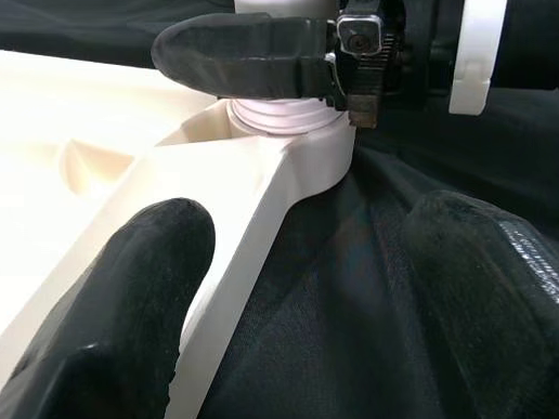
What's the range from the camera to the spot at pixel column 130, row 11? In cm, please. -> 29.2 centimeters.
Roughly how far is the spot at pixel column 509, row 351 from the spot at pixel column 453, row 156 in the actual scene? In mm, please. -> Around 135 millimeters, point to point.
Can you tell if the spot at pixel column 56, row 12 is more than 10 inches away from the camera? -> yep
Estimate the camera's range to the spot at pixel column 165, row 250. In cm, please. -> Approximately 7.6 centimeters.
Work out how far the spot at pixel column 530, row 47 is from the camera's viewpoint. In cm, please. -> It's 10.6 centimeters away.
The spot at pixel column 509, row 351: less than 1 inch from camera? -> nope
